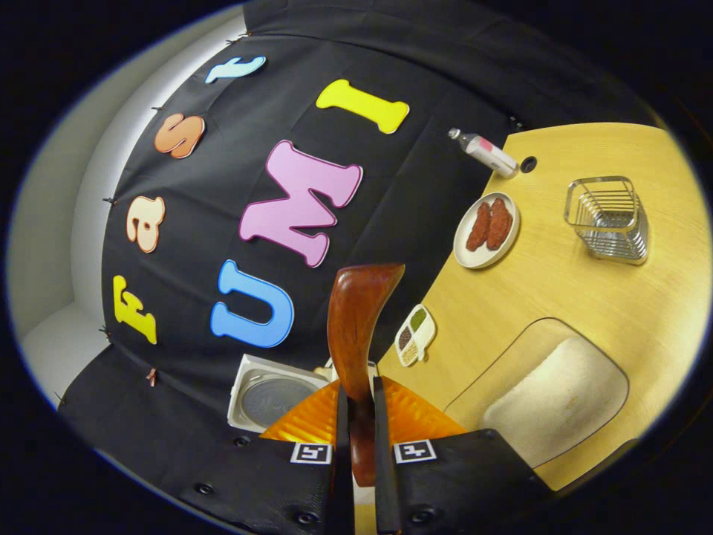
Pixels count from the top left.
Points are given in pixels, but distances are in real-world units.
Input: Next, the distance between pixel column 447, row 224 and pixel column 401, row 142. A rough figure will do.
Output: 0.32 meters
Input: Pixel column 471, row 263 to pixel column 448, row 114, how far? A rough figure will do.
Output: 0.57 meters
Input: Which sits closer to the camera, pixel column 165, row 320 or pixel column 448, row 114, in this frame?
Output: Pixel column 448, row 114
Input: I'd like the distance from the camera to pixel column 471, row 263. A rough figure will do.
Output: 0.49 meters
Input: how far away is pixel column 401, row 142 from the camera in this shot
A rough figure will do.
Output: 0.62 meters
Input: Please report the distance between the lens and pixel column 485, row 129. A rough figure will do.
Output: 0.59 meters
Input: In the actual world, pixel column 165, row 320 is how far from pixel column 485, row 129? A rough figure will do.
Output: 1.48 meters
